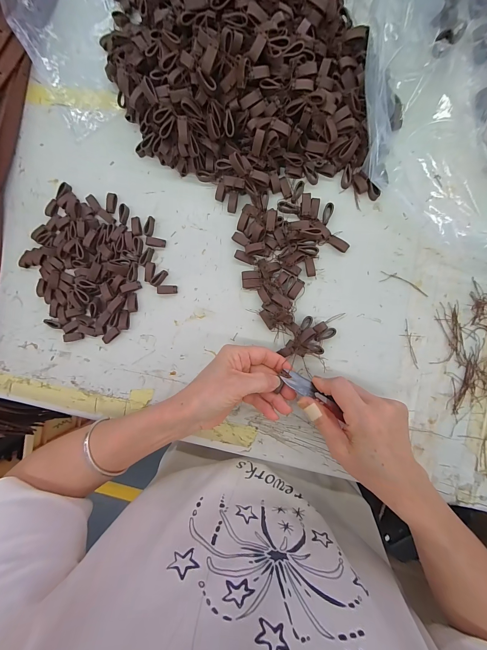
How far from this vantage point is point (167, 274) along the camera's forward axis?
314 mm

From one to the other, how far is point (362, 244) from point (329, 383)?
0.528 feet

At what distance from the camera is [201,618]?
0.171 meters

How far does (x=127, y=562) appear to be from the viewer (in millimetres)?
205

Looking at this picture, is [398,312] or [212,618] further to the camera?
[398,312]

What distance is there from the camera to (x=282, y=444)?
292 mm

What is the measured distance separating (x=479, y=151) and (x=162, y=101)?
1.108ft

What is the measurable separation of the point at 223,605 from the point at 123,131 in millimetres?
481

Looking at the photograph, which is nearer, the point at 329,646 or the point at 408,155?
the point at 329,646

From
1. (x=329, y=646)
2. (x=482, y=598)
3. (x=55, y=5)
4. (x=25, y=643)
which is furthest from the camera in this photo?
(x=55, y=5)

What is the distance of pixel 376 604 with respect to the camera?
0.214 m

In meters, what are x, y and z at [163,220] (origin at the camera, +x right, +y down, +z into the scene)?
(-0.098, -0.129, 0.320)

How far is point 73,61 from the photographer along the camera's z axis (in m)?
0.334

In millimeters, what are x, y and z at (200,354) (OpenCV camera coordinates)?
(-51, 35, 308)

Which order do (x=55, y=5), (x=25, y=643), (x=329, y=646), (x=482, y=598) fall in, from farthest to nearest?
(x=55, y=5)
(x=482, y=598)
(x=329, y=646)
(x=25, y=643)

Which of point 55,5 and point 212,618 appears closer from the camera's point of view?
point 212,618

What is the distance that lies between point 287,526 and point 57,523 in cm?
20.4

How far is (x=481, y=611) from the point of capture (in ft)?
0.693

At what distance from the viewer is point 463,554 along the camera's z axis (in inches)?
8.71

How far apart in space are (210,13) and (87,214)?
0.240 m

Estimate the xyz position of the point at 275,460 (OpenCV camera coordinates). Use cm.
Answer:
(3.6, 15.2, 29.1)

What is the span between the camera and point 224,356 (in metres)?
0.252
